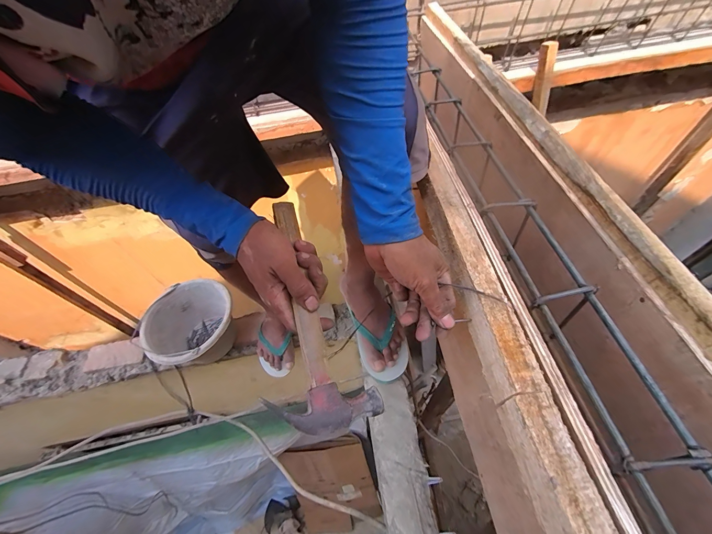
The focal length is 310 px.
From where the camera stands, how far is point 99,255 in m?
1.85

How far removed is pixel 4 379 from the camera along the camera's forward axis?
0.96 meters

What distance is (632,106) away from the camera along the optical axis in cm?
159.9

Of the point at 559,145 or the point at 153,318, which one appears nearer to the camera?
the point at 559,145

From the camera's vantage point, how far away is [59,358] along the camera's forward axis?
3.207 ft

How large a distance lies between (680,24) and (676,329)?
5.645 feet

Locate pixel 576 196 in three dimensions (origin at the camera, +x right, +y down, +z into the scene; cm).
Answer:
(32.5, -10.5, 45.1)

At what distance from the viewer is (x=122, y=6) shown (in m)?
0.22

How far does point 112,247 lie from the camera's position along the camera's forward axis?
1.88 m

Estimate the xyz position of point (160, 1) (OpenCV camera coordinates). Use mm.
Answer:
(-138, -187, 215)

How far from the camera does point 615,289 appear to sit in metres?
0.39

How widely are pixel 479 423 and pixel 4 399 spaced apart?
4.515 feet

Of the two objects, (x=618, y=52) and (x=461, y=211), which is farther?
(x=618, y=52)

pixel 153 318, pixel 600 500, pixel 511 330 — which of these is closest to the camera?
pixel 600 500

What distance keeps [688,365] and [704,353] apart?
1.8 cm

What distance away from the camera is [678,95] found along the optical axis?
1560 millimetres

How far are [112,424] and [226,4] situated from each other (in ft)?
5.92

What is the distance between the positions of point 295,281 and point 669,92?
2210 millimetres

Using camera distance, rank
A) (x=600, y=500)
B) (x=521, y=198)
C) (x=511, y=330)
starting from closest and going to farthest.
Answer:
(x=600, y=500)
(x=511, y=330)
(x=521, y=198)

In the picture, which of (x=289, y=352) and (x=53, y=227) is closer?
(x=289, y=352)

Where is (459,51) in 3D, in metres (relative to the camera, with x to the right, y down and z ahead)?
(0.257, -0.535, 0.759)

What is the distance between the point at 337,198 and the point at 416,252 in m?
1.37

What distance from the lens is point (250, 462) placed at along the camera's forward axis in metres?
1.96
